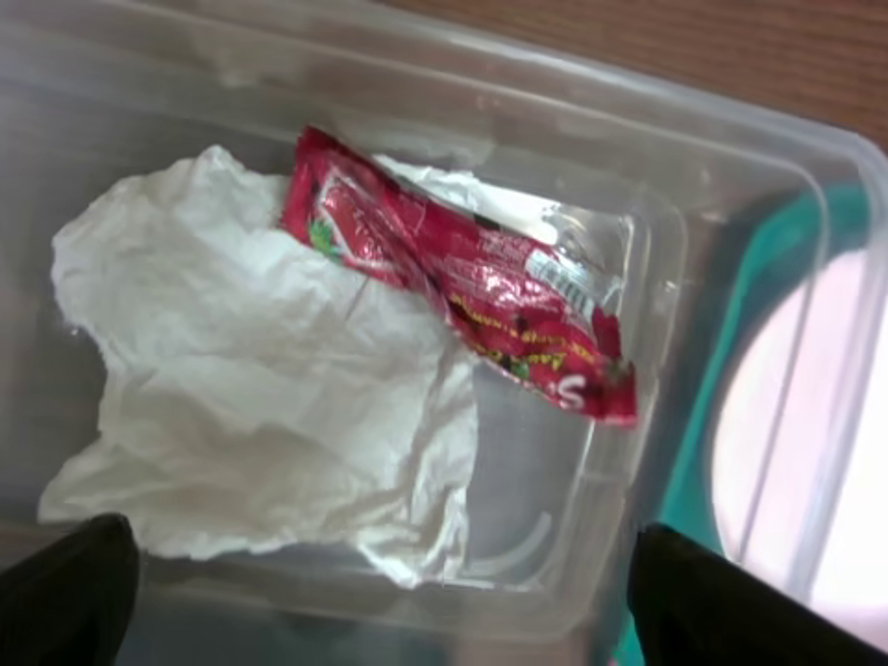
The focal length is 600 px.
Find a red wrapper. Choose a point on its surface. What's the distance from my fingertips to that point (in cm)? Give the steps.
Where the fingertips would meet: pixel (380, 547), depth ≈ 9.5 cm
Red wrapper: pixel (468, 278), depth ≈ 20.6 cm
Forward = object depth - fingertip depth = 20.6 - 9.5 = 11.1 cm
Right of the fingertips ≈ 2.9 cm
Down from the fingertips ≈ -5.3 cm
Straight-line distance = √(forward² + right² + down²) = √(11.1² + 2.9² + (-5.3)²) = 12.6 cm
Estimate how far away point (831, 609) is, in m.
0.261
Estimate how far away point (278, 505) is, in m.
0.214
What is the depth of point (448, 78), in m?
0.215
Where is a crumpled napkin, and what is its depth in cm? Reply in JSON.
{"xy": [256, 389], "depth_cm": 19.7}
